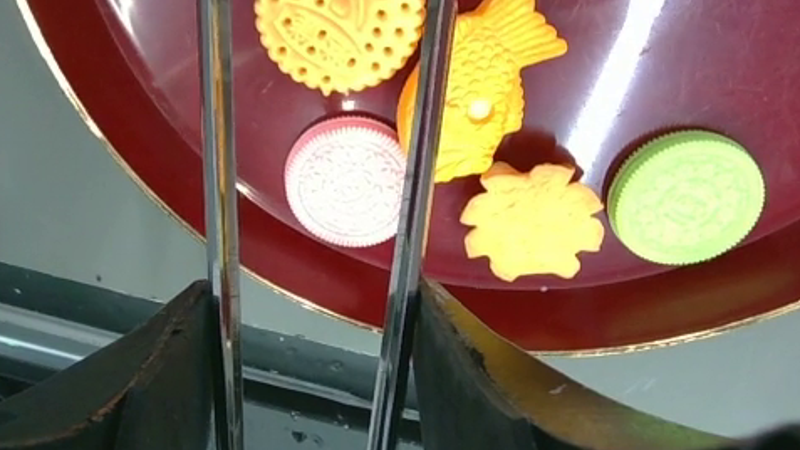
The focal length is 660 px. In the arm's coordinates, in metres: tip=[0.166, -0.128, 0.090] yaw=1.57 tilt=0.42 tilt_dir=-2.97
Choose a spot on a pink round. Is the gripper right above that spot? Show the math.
Pink round: pixel (346, 178)
Going straight down, the gripper lands at: (332, 172)
Gap right in the picture ≈ 0.005 m
Gap up in the picture ≈ -0.002 m
Picture right, in the arm's axes = (cos(yaw), sin(yaw)) = (cos(1.57), sin(1.57)) = (0.001, 1.000)
Picture up, in the arm's axes = (-sin(yaw), cos(yaw)) = (-1.000, 0.001)
Move = gap right × picture right + gap up × picture up = 0.005 × (0.001, 1.000) + (-0.002) × (-1.000, 0.001) = (0.002, 0.005) m
New position = tip + move = (0.166, -0.128) + (0.002, 0.005) = (0.168, -0.123) m
Length of the move = √(0.002² + 0.005²) = 0.005 m
Lined up (within 0.02 m)? 0.005 < 0.02, so yes
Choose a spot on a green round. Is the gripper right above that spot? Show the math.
Green round: pixel (686, 197)
Going straight down, the gripper lands at: (332, 172)
Gap right in the picture ≈ 0.110 m
Gap up in the picture ≈ -0.004 m
Picture right, in the arm's axes = (cos(yaw), sin(yaw)) = (cos(1.57), sin(1.57)) = (0.001, 1.000)
Picture up, in the arm's axes = (-sin(yaw), cos(yaw)) = (-1.000, 0.001)
Move = gap right × picture right + gap up × picture up = 0.110 × (0.001, 1.000) + (-0.004) × (-1.000, 0.001) = (0.004, 0.110) m
New position = tip + move = (0.166, -0.128) + (0.004, 0.110) = (0.170, -0.018) m
Length of the move = √(0.004² + 0.110²) = 0.110 m
Lined up (within 0.02 m)? 0.110 ≥ 0.02, so no
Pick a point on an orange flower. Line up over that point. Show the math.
Orange flower: pixel (532, 220)
Going straight down, the gripper lands at: (332, 172)
Gap right in the picture ≈ 0.063 m
Gap up in the picture ≈ -0.012 m
Picture right, in the arm's axes = (cos(yaw), sin(yaw)) = (cos(1.57), sin(1.57)) = (0.001, 1.000)
Picture up, in the arm's axes = (-sin(yaw), cos(yaw)) = (-1.000, 0.001)
Move = gap right × picture right + gap up × picture up = 0.063 × (0.001, 1.000) + (-0.012) × (-1.000, 0.001) = (0.012, 0.063) m
New position = tip + move = (0.166, -0.128) + (0.012, 0.063) = (0.178, -0.065) m
Length of the move = √(0.012² + 0.063²) = 0.064 m
Lined up before moving (within 0.02 m)? 0.064 ≥ 0.02, so no
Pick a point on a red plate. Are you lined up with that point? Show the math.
Red plate: pixel (99, 57)
Going straight down, the gripper lands at: (332, 172)
Gap right in the picture ≈ -0.071 m
Gap up in the picture ≈ 0.037 m
Picture right, in the arm's axes = (cos(yaw), sin(yaw)) = (cos(1.57), sin(1.57)) = (0.001, 1.000)
Picture up, in the arm's axes = (-sin(yaw), cos(yaw)) = (-1.000, 0.001)
Move = gap right × picture right + gap up × picture up = -0.071 × (0.001, 1.000) + 0.037 × (-1.000, 0.001) = (-0.037, -0.071) m
New position = tip + move = (0.166, -0.128) + (-0.037, -0.071) = (0.129, -0.199) m
Length of the move = √((-0.037)² + (-0.071)²) = 0.080 m
Lined up (within 0.02 m)? 0.080 ≥ 0.02, so no
